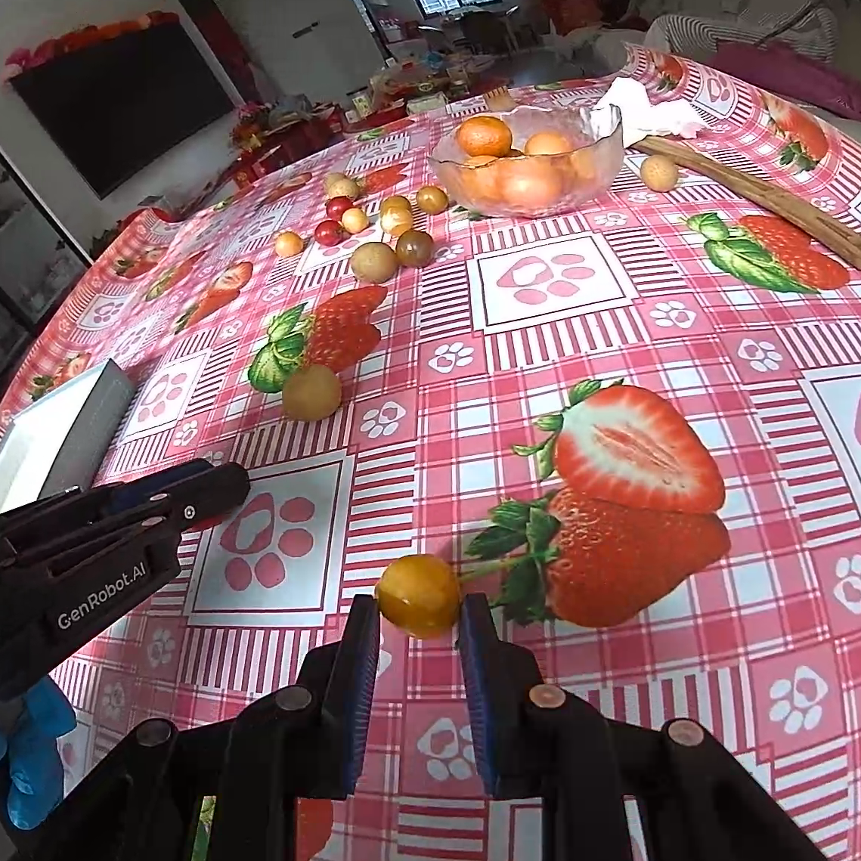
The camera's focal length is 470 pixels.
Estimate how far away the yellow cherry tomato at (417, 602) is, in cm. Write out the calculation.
True size ~ 2.3 cm
Edge pixels: (417, 554), (417, 638)
Size in pixels = 638 - 554 = 84 px
Depth = focal length * true size / size in pixels = 470 * 2.3 / 84 = 12.9 cm
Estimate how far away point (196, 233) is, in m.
0.533
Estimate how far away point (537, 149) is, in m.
0.234
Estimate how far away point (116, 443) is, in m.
0.278
